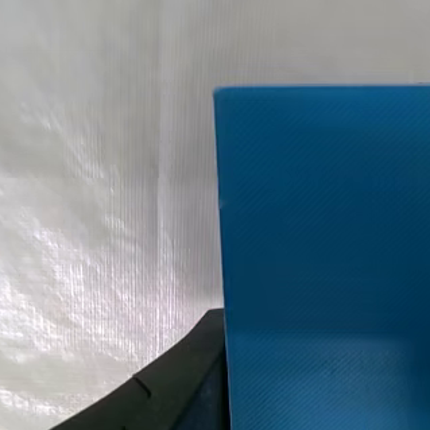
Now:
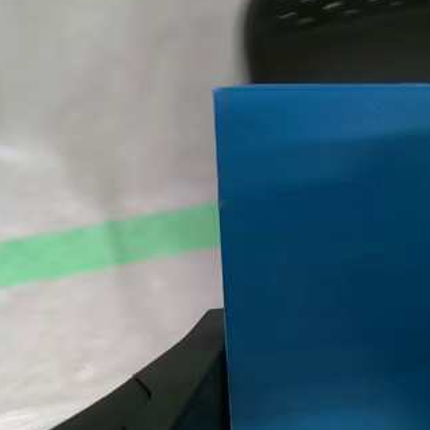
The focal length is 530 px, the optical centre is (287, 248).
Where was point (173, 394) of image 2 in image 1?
on the gripper
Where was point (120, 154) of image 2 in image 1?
out of view
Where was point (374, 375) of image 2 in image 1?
moved
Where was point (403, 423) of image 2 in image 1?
moved
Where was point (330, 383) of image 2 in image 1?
moved
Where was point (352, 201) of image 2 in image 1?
moved
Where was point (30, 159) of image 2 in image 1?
out of view
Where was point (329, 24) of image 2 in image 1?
out of view
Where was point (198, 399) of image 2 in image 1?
on the gripper
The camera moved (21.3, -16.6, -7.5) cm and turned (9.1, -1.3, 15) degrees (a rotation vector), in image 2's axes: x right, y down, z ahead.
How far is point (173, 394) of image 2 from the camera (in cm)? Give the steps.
Same point in image 1: it moves with the camera, so can't triangulate
Estimated depth ~ 6.9 cm
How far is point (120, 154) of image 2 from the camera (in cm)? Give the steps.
Same point in image 1: out of view, so can't triangulate
Estimated depth ~ 22.0 cm
